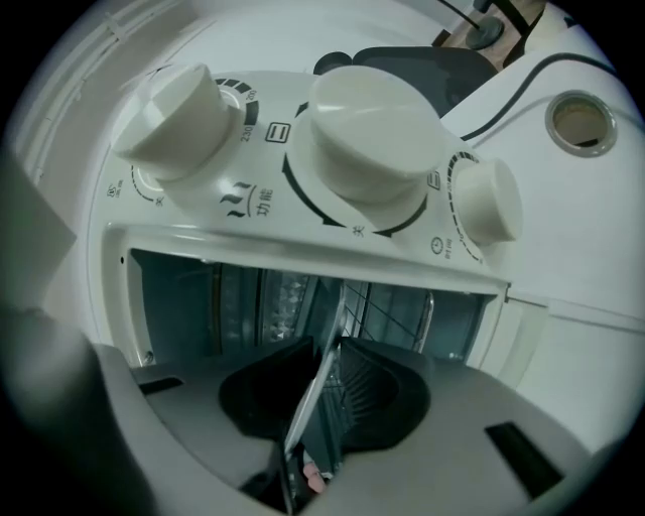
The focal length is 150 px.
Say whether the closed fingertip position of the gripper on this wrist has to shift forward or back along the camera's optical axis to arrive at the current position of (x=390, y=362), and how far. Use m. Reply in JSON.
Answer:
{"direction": "back", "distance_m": 0.046}

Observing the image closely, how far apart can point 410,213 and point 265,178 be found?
4.5cm

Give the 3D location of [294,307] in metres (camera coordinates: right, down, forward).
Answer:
(-0.060, 0.092, 0.294)

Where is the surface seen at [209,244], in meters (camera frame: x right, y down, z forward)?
(-0.033, -0.005, 0.038)

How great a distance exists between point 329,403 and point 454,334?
1.011 feet

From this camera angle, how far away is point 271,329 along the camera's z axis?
11.40 inches

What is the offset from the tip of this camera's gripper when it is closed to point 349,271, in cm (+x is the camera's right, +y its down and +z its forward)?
(1.4, -5.0, -6.0)

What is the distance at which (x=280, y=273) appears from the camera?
283 millimetres

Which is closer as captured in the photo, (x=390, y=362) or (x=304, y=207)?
(x=304, y=207)

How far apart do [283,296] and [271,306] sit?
32mm

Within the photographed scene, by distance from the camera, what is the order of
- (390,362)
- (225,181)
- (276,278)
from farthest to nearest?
1. (276,278)
2. (390,362)
3. (225,181)

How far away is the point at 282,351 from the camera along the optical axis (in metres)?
0.07

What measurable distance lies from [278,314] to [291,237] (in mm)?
287

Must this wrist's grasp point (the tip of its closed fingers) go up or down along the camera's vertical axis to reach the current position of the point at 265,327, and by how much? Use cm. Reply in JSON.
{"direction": "down", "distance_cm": 8.1}

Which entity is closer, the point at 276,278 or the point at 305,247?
the point at 305,247

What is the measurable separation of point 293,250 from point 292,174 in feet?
0.07

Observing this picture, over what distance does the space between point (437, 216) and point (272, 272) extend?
274mm

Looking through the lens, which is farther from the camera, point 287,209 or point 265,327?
point 265,327

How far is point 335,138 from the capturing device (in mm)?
25

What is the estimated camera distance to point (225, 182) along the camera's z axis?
35mm

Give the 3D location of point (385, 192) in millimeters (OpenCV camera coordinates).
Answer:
(16, -18, 36)

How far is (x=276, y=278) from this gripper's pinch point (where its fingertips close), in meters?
0.20

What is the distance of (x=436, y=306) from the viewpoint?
12.8 centimetres

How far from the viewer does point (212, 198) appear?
1.35 inches

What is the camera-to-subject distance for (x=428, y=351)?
125mm

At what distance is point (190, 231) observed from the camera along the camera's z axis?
3.5cm

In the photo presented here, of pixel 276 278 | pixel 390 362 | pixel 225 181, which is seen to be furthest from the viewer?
pixel 276 278
